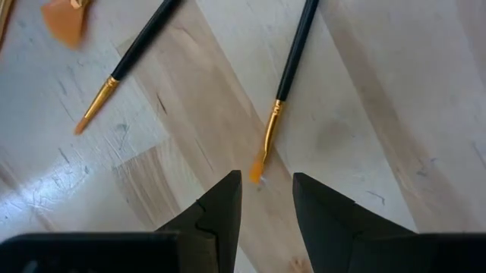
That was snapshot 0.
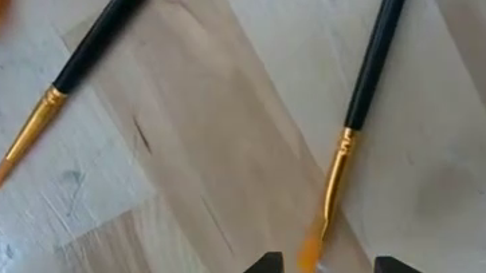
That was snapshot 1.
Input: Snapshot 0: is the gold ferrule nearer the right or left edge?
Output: left
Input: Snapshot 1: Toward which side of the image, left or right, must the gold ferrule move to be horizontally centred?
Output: right
